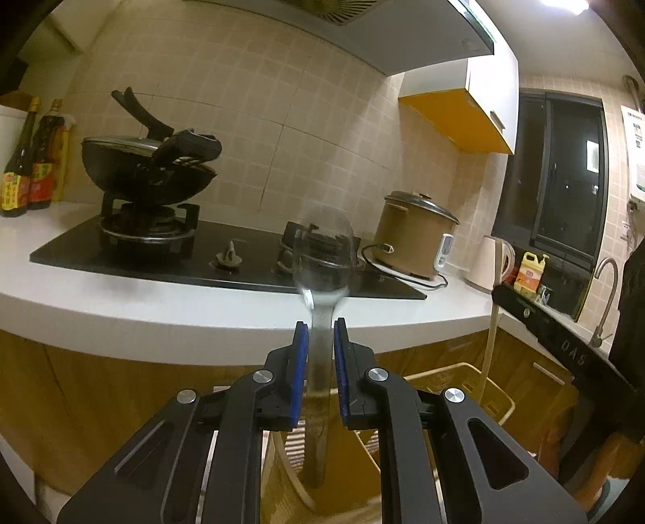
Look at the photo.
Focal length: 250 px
Measured point to point, the metal spoon at (323, 258) and the yellow slotted utensil basket at (500, 399) are nineteen centimetres apart.
The yellow slotted utensil basket at (500, 399) sits fifteen centimetres from the camera.
Straight-line distance, the spot at pixel (203, 122) to the spot at pixel (254, 117): sixteen centimetres.
